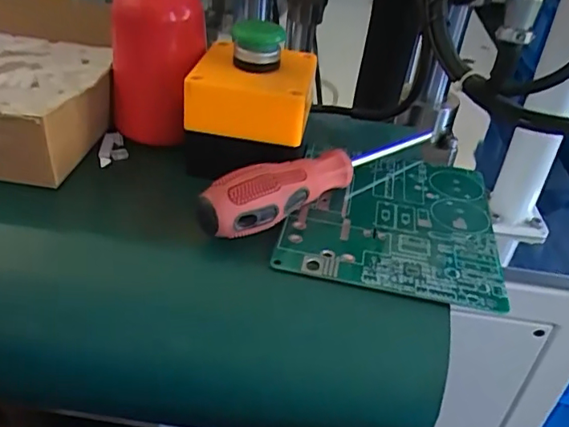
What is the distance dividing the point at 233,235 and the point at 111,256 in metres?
0.068

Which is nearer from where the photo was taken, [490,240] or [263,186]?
[263,186]

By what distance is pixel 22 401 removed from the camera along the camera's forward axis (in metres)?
0.313

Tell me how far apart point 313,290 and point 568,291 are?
1.003 feet

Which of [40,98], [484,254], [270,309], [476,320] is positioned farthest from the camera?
[476,320]

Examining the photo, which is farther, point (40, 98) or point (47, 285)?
point (40, 98)

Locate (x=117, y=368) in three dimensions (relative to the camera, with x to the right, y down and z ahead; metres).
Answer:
(-0.089, 0.083, 0.296)

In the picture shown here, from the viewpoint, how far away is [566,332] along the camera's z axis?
0.509 meters

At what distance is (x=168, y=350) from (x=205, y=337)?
0.022 meters

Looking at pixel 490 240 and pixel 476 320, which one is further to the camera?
pixel 476 320

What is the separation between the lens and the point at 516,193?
1.718ft

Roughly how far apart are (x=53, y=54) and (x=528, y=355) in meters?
0.522

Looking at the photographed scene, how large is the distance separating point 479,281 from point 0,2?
1.599ft

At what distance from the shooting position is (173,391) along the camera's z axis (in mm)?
295

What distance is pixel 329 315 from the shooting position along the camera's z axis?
27.9 centimetres

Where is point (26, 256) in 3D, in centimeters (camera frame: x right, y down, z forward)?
(-14.1, 2.3, 30.2)

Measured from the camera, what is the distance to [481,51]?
1029mm

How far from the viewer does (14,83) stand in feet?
1.426

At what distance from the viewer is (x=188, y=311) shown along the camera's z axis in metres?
0.290

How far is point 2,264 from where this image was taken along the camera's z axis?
0.999 ft

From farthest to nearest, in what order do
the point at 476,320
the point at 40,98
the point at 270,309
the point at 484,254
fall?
the point at 476,320 → the point at 40,98 → the point at 484,254 → the point at 270,309

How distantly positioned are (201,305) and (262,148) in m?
0.102

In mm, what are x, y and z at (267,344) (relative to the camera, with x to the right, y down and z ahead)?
(-8, 66, 280)
